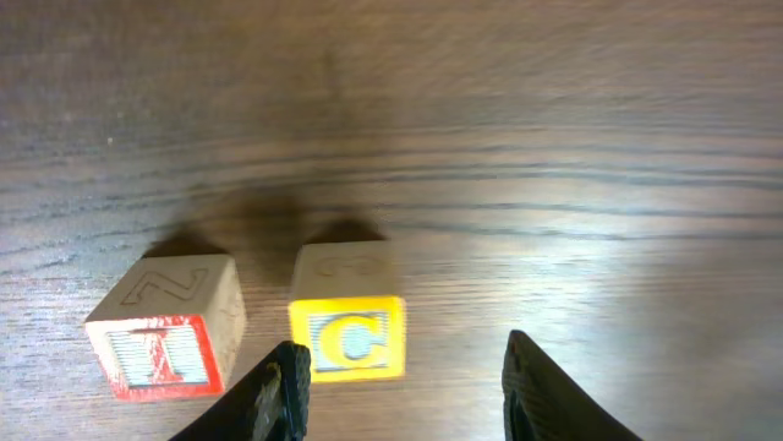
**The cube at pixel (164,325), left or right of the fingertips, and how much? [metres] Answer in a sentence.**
The lateral shift required before the jaws line up with the cube at pixel (164,325) is 0.058 metres left.

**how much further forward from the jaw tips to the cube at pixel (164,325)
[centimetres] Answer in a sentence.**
The axial distance from the jaws to the cube at pixel (164,325) is 0.9 centimetres.

